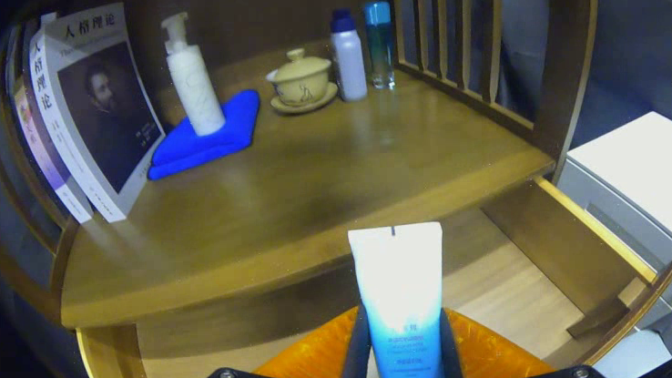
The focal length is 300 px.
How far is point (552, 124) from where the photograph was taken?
194 millimetres

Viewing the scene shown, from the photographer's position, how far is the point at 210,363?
0.775 ft

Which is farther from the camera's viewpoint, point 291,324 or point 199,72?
point 199,72

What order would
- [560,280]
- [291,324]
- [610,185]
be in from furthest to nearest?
[610,185]
[291,324]
[560,280]

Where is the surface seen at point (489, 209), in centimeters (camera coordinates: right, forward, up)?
(16.7, 29.6, -2.7)

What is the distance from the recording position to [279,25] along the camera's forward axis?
38.1cm

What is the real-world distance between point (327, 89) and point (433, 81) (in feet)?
0.46

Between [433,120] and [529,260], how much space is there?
19.7 cm

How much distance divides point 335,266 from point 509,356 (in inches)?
5.00

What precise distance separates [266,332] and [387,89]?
370mm

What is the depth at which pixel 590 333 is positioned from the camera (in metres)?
0.15

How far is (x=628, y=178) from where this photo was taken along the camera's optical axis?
296 millimetres

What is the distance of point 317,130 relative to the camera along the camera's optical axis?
324 millimetres

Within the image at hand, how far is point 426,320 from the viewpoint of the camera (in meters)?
0.12

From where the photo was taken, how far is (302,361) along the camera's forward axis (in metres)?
0.09

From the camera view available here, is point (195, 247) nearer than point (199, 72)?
Yes

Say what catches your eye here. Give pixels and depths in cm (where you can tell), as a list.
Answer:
- saucer (307, 107): 35.0 cm
- countertop stand books (85, 111)
- blue cloth (211, 143): 31.6 cm
- pulled-out wooden drawer (540, 275): 22.9 cm
- white pump bottle (194, 79): 30.9 cm
- white-and-blue tube (402, 311): 11.8 cm

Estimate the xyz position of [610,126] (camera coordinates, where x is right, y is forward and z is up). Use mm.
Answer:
(876, 644, 245)
